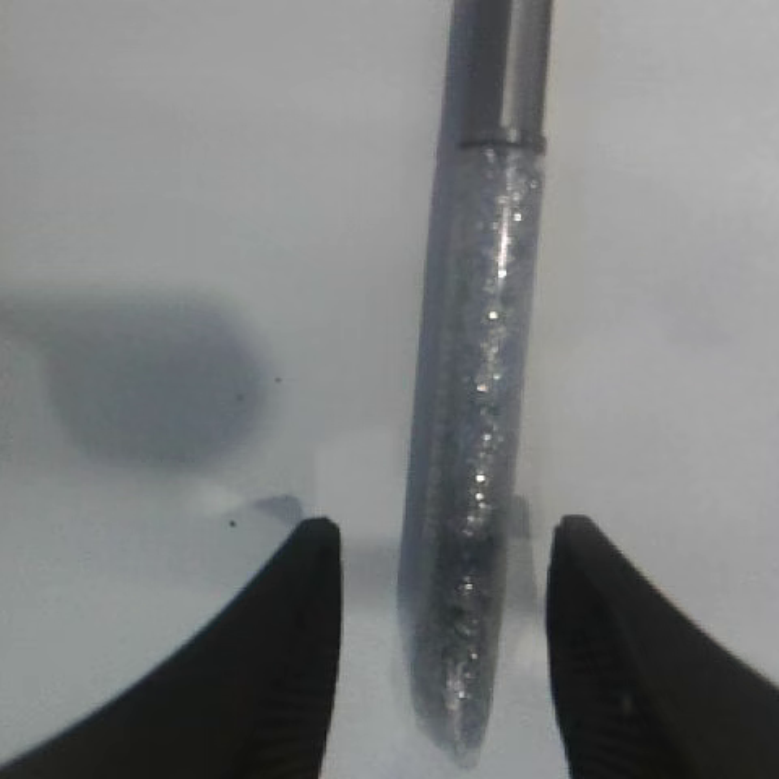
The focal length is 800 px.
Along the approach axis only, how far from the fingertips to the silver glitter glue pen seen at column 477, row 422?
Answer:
0.7in
